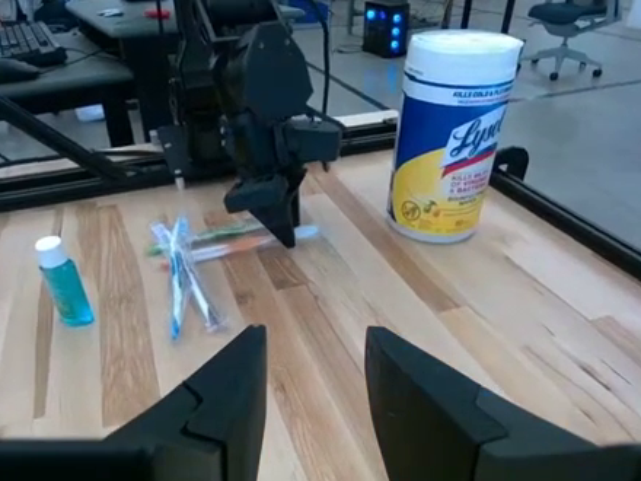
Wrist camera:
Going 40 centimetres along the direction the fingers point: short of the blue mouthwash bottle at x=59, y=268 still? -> No
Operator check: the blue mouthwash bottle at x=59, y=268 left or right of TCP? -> left
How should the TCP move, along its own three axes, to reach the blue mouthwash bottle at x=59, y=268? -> 20.0 centimetres left, then 9.4 centimetres down, then 29.5 centimetres forward
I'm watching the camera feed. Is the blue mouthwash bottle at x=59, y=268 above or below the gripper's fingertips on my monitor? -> Above
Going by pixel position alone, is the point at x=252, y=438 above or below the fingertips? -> Below
